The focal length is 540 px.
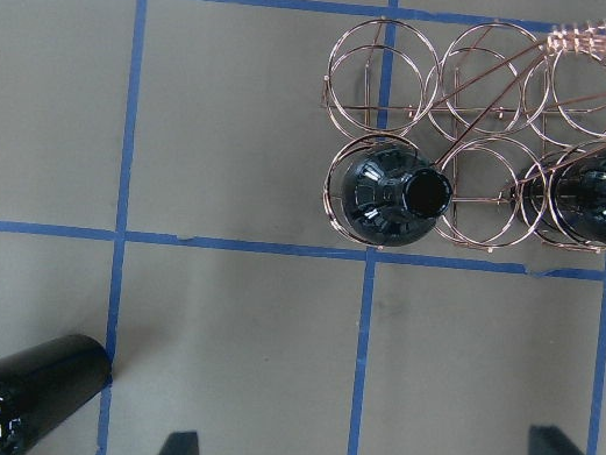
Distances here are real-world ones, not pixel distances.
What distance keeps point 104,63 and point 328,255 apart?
284mm

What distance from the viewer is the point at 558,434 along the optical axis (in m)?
0.134

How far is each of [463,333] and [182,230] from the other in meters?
0.293

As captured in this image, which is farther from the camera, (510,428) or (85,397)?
(510,428)

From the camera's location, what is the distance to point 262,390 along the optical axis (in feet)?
1.718

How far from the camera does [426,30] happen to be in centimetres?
52.4

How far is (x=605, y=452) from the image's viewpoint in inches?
20.36

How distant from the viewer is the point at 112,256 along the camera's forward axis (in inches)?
20.75

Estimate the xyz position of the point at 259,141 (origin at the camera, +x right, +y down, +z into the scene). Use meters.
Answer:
(-0.042, -0.083, 0.525)

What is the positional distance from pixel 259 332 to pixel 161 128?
0.219 m

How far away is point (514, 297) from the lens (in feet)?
1.707

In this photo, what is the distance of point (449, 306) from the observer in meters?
0.521

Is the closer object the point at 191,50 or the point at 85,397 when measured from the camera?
the point at 85,397

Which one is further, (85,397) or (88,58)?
(88,58)

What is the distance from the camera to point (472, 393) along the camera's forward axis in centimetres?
52.0

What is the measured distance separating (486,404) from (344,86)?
0.342 m

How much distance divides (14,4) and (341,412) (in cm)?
50.6

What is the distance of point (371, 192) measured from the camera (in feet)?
1.146

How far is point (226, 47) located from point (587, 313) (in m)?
0.440

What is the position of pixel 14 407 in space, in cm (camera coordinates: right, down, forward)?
(-19.9, 12.4, 37.5)

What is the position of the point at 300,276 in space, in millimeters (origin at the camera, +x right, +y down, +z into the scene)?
(-2, 48, 524)
